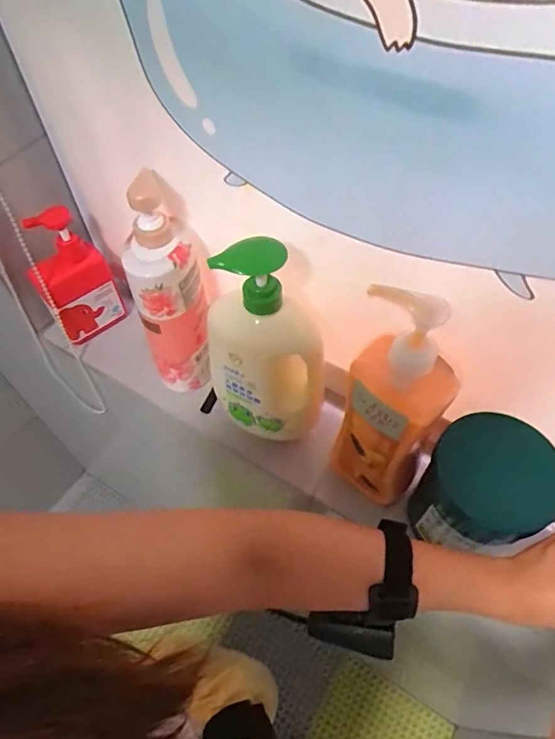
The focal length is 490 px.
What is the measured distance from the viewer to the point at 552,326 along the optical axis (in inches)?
14.17

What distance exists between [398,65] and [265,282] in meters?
0.19

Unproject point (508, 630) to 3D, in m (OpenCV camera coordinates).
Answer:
(0.541, 0.613, 1.145)

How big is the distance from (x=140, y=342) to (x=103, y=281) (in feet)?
0.41

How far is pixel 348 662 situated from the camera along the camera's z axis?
1.24m

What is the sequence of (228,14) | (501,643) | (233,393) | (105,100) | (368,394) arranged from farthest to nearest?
(501,643) → (105,100) → (233,393) → (368,394) → (228,14)

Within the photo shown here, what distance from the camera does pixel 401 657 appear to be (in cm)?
119.9

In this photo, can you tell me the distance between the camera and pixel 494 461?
44.7 centimetres

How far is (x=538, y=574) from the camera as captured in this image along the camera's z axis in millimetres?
365

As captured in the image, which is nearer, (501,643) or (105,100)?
(105,100)

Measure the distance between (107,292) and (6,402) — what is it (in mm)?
696

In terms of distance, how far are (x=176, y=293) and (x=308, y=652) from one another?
1.13 metres

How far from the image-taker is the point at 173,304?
20.08 inches

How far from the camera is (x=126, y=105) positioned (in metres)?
0.73

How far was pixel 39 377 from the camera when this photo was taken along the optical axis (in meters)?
1.16

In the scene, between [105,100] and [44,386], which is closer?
[105,100]

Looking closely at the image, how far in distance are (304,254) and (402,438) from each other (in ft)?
0.61

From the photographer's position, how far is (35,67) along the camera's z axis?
1.963 ft

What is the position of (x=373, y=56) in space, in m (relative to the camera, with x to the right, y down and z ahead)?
(0.054, -0.175, 0.272)

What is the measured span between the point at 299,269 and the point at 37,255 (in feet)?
1.15

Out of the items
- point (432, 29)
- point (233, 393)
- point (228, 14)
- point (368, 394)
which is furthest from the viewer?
point (233, 393)

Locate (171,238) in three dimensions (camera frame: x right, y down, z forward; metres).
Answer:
(-0.105, -0.130, 0.481)

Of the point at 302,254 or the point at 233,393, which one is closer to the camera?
the point at 302,254
